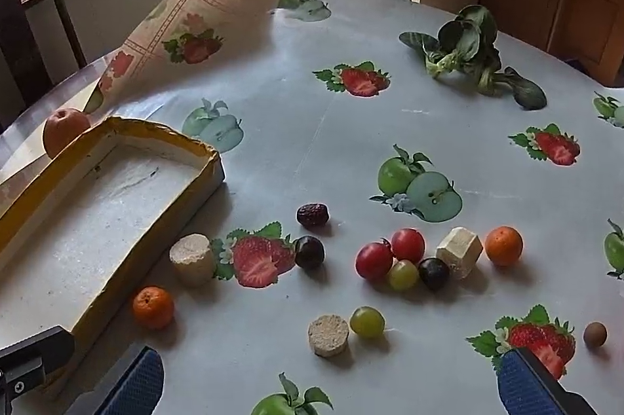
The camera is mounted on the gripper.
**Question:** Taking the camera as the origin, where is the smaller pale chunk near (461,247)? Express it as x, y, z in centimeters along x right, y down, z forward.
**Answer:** (11.2, 1.2, 32.7)

